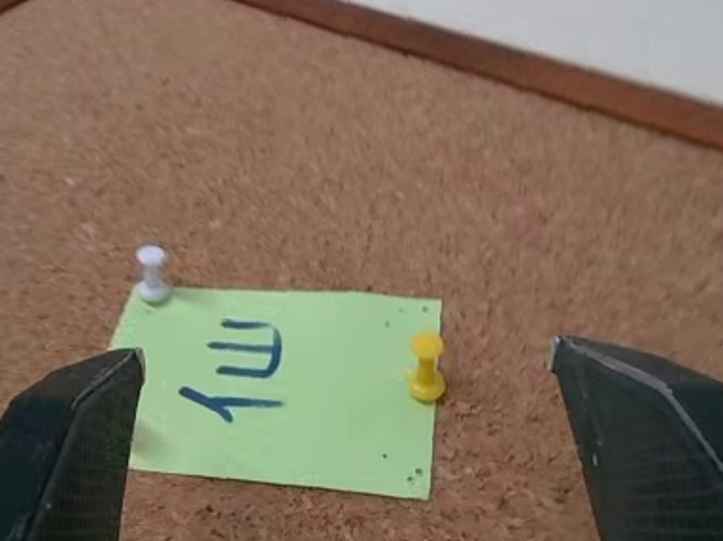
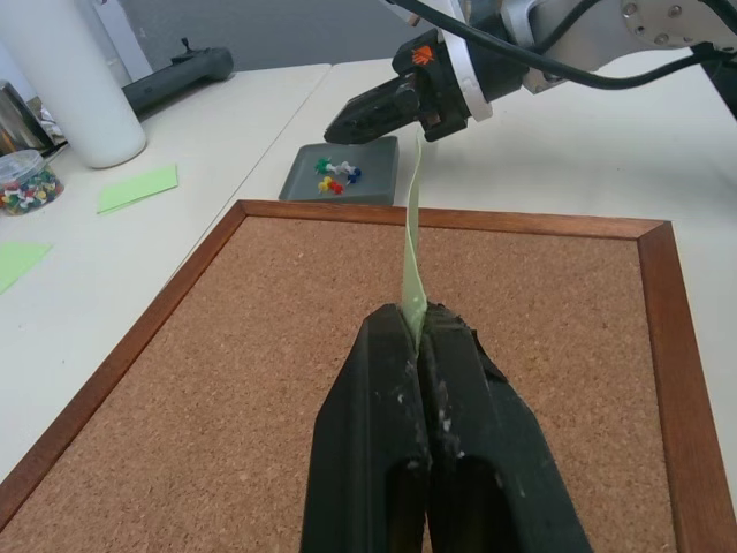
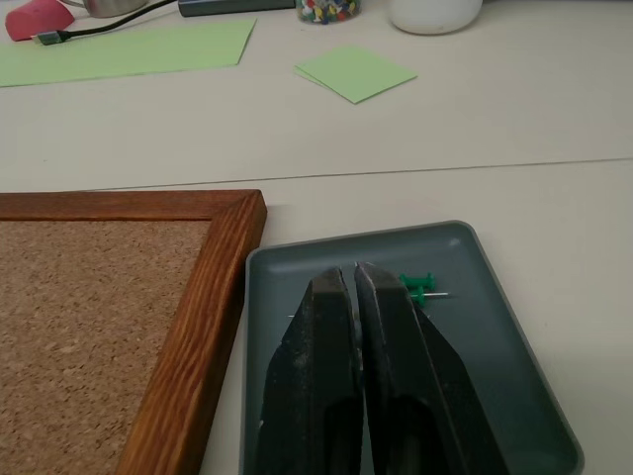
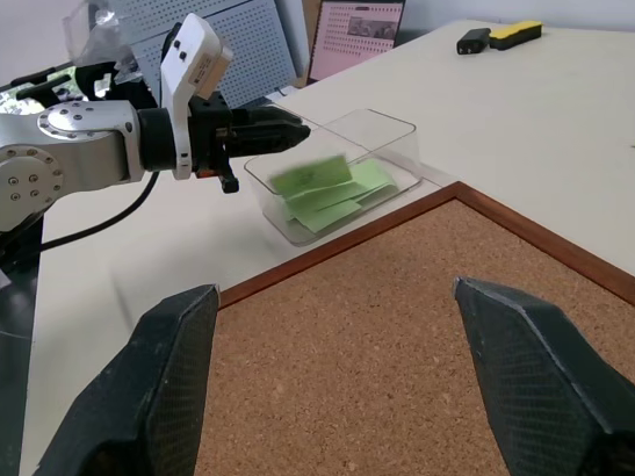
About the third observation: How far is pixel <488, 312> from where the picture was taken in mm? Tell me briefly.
Approximately 146 mm.

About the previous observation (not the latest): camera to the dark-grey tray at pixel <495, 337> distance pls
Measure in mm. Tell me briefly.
Close to 139 mm.

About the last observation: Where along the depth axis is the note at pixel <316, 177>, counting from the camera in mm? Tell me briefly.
Roughly 427 mm from the viewpoint.

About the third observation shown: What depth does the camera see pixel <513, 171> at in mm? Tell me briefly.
203 mm from the camera.

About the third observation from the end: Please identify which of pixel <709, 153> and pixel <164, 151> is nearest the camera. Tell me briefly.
That's pixel <709, 153>.

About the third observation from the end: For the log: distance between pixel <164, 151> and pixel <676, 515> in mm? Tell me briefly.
They're about 532 mm apart.

